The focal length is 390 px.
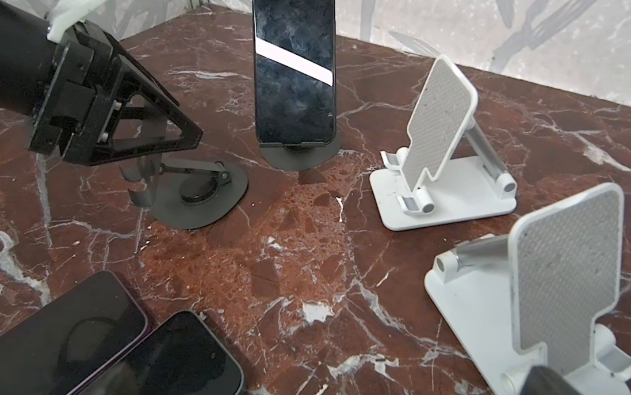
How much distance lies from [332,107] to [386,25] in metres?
0.302

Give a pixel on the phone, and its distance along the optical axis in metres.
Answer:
[294, 52], 0.329 metres

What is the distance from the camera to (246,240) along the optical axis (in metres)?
0.318

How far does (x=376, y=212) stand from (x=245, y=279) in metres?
0.115

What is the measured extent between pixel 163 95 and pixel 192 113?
0.196 metres

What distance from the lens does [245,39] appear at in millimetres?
597

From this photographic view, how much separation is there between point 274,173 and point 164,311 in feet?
0.479

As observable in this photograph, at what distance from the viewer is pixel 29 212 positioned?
0.361 metres

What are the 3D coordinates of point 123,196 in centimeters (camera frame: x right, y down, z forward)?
(-17.6, -0.2, 36.5)

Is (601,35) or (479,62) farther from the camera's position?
(479,62)

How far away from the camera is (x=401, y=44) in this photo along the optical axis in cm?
56.8

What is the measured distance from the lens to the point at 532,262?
17.1cm

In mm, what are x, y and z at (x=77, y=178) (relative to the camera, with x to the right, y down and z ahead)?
(-234, -19, 390)

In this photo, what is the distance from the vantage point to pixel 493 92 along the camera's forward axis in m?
0.437

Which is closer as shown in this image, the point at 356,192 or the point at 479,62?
the point at 356,192

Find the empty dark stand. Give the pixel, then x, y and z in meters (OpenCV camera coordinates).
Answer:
[197,192], at (-0.106, -0.006, 0.354)

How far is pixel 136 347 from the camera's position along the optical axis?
0.256 m

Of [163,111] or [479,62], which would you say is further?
[479,62]

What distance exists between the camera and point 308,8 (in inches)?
12.69
